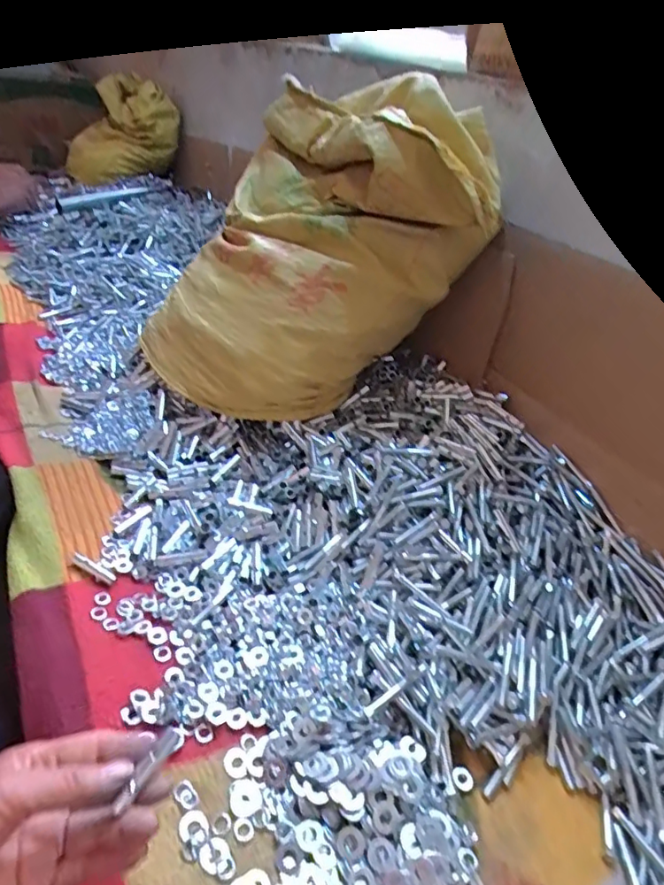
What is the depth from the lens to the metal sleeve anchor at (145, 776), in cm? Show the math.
Opposite edges: (179, 730), (112, 811)
Physical span parallel to the image plane ≈ 5.5 cm
Apparent span = sqrt((179 - 112)^2 + (811 - 730)^2) = 105 px
Focal length ≈ 540 px
Distance = focal length * physical span / apparent span = 540 * 5.5 / 105 = 28.3 cm
